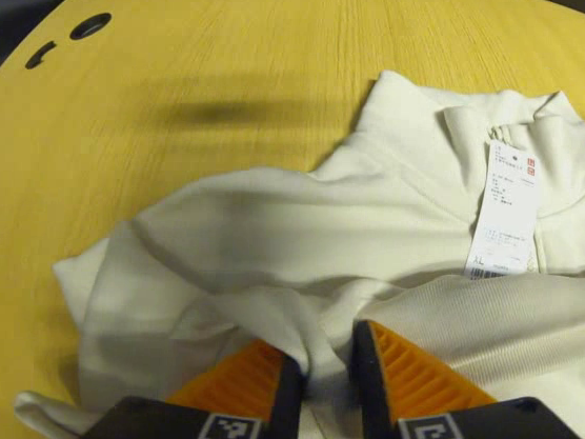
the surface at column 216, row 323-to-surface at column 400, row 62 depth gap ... 0.11 m
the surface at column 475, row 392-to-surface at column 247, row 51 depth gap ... 0.19 m
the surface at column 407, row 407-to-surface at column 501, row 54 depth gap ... 0.18 m
